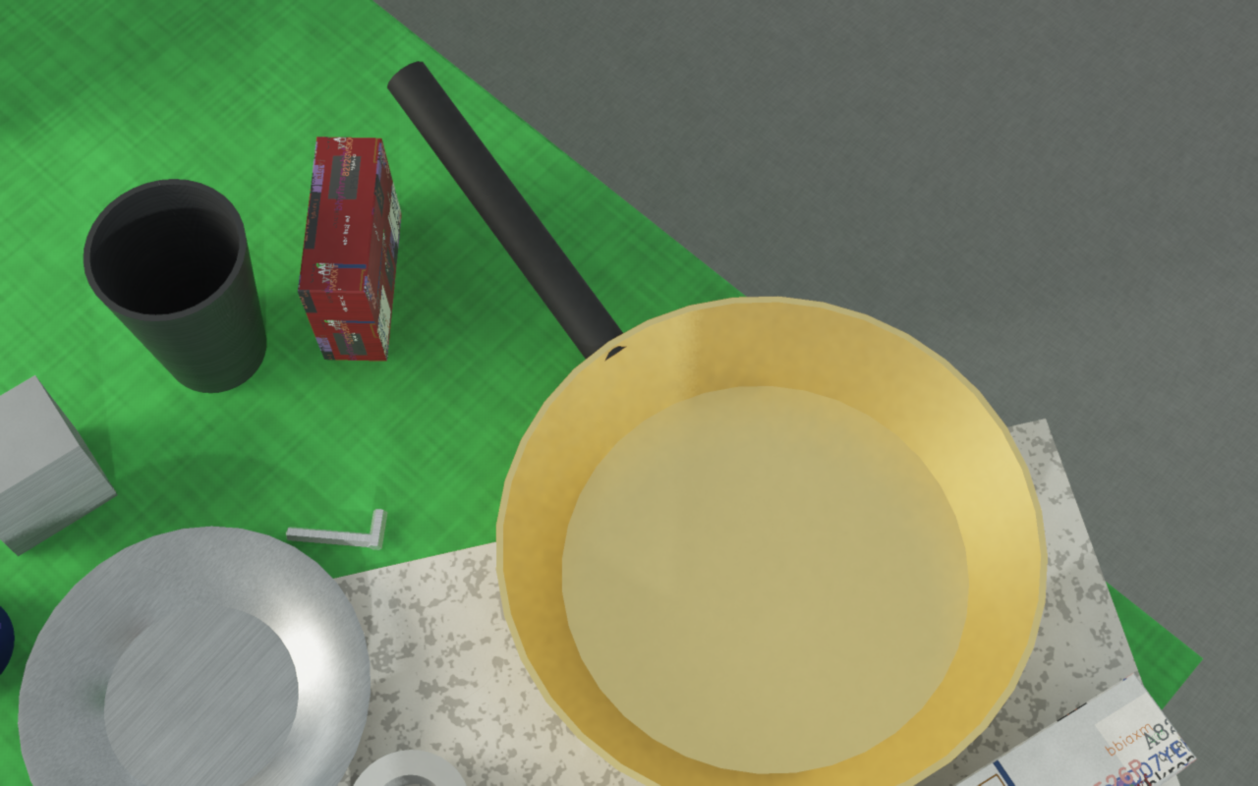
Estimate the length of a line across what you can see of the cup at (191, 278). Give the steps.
Physical size: about 6.7 cm
Opposite edges: (133, 334), (244, 229)
Apparent size = sqrt((244 - 133)^2 + (334 - 229)^2) = 153 px
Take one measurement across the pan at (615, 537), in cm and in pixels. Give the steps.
Physical size: about 20.5 cm
Opposite edges: (534, 682), (751, 297)
Apparent size = sqrt((751 - 534)^2 + (682 - 297)^2) = 442 px
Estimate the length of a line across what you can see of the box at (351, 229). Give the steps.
Physical size: about 10.8 cm
Opposite edges: (339, 360), (361, 137)
Apparent size = sqrt((361 - 339)^2 + (360 - 137)^2) = 224 px
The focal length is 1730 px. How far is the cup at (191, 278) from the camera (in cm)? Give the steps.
Distance = focal length * physical size / apparent size = 1730 * 6.7 / 153 = 75.8 cm
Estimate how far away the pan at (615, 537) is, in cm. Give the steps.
Distance = focal length * physical size / apparent size = 1730 * 20.5 / 442 = 80.2 cm
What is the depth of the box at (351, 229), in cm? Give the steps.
Distance = focal length * physical size / apparent size = 1730 * 10.8 / 224 = 83.4 cm
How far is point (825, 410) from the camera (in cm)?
82.4
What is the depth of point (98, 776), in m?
0.750
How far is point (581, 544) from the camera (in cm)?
79.7
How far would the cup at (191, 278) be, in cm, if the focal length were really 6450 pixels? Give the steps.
Distance = focal length * physical size / apparent size = 6450 * 6.7 / 153 = 282.5 cm
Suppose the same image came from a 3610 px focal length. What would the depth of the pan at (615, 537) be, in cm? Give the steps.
Distance = focal length * physical size / apparent size = 3610 * 20.5 / 442 = 167.4 cm
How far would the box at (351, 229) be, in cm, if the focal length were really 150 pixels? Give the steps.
Distance = focal length * physical size / apparent size = 150 * 10.8 / 224 = 7.2 cm
